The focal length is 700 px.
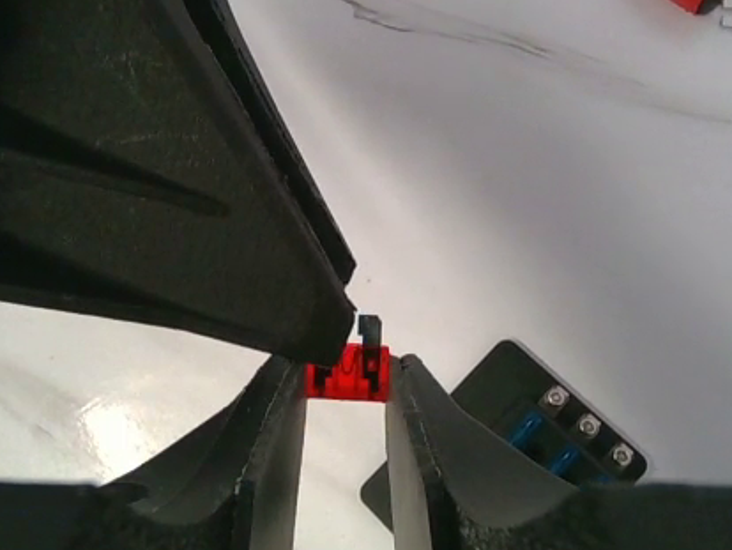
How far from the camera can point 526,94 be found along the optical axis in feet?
1.01

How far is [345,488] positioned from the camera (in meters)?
0.27

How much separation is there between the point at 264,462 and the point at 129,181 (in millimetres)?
56

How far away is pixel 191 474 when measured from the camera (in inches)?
3.17

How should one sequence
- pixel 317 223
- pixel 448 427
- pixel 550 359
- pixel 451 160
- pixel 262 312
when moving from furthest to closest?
1. pixel 451 160
2. pixel 550 359
3. pixel 317 223
4. pixel 262 312
5. pixel 448 427

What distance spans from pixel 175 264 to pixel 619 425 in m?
0.20

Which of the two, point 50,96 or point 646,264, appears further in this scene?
point 646,264

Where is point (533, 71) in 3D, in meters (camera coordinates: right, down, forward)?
(0.074, -0.090, 0.311)

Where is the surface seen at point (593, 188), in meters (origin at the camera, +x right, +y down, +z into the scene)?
(0.094, -0.036, 0.290)

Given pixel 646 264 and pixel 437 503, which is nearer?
pixel 437 503

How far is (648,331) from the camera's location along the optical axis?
0.27 meters

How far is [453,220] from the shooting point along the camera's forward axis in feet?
0.97

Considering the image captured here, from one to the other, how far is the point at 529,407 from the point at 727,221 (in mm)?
113

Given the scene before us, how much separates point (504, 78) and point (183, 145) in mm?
225

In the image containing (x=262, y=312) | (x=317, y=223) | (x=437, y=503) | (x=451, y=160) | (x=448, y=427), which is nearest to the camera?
(x=437, y=503)

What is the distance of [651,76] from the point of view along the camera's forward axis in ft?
0.98

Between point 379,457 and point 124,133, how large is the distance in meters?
0.19

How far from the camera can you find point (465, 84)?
12.39 inches

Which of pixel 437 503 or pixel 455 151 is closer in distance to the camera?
pixel 437 503

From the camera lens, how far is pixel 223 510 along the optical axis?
0.07 meters

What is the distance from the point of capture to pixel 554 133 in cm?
30.0

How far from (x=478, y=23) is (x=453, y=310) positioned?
13.7 cm

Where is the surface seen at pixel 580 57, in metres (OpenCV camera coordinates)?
(0.095, -0.096, 0.308)
